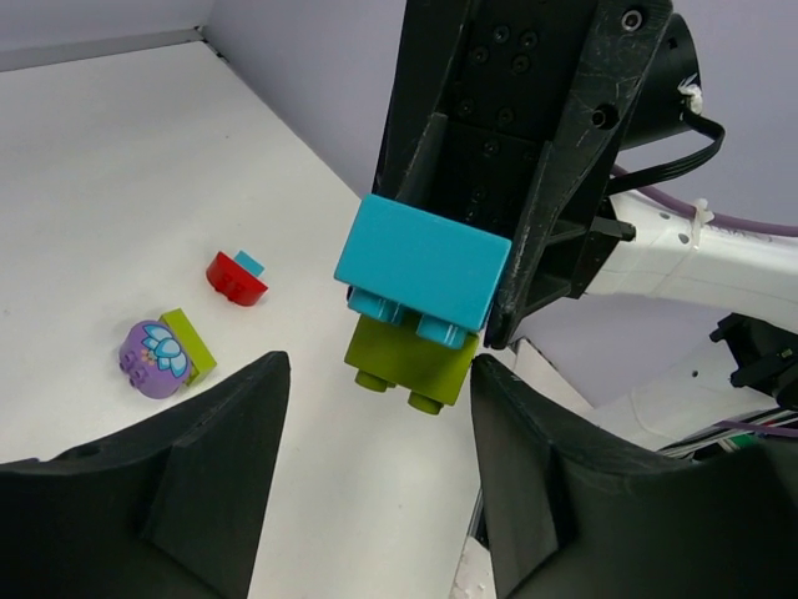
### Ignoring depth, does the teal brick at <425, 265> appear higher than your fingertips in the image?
yes

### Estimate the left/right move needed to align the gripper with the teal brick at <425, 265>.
right by 1.2 centimetres

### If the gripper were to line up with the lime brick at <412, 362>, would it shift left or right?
right

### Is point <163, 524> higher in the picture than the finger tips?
no

